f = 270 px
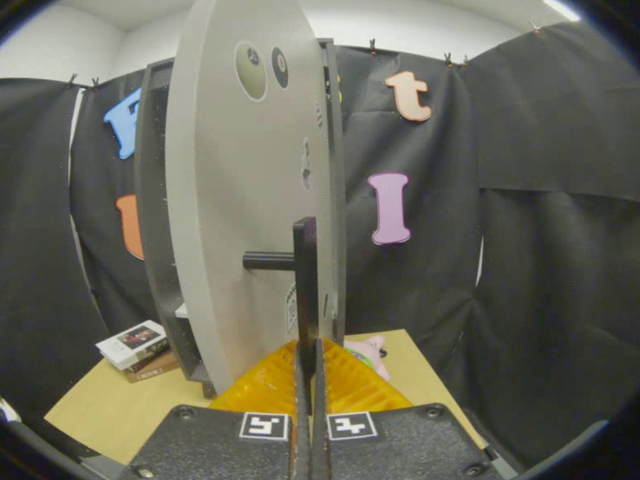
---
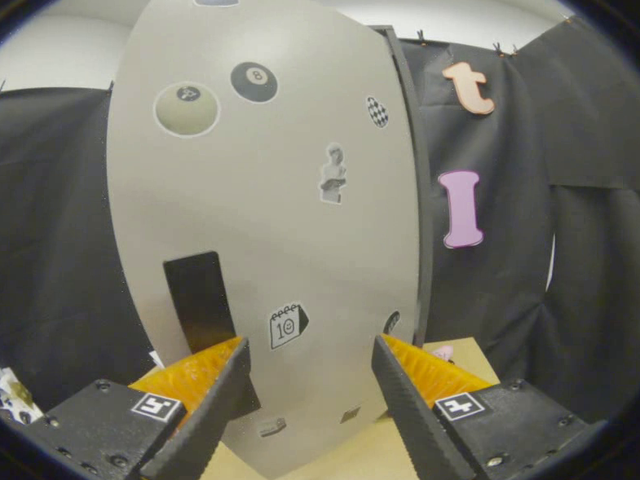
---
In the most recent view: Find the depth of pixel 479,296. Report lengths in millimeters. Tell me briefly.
I'd estimate 985 millimeters.
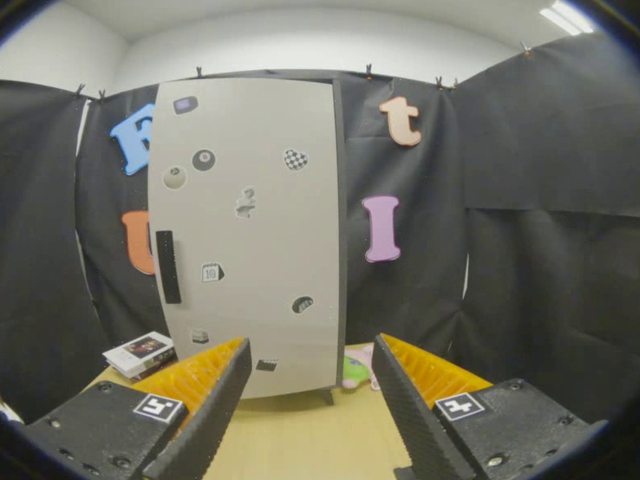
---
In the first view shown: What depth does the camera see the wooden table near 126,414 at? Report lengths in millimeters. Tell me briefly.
About 421 millimeters from the camera.
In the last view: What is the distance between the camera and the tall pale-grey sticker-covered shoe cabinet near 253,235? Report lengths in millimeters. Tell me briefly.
It's roughly 472 millimeters from the lens.
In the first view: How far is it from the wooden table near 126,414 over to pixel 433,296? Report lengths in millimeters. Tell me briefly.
Roughly 1331 millimeters.
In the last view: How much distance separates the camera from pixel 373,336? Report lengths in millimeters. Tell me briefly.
Close to 1245 millimeters.
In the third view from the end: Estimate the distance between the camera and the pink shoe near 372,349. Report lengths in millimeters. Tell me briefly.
It's 753 millimeters away.
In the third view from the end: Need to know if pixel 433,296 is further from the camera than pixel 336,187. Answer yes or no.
yes
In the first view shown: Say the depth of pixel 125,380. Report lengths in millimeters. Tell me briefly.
Depth: 572 millimeters.
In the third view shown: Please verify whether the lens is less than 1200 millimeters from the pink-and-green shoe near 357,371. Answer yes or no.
yes
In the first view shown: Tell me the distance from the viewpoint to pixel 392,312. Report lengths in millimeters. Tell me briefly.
The camera is 1188 millimeters from pixel 392,312.
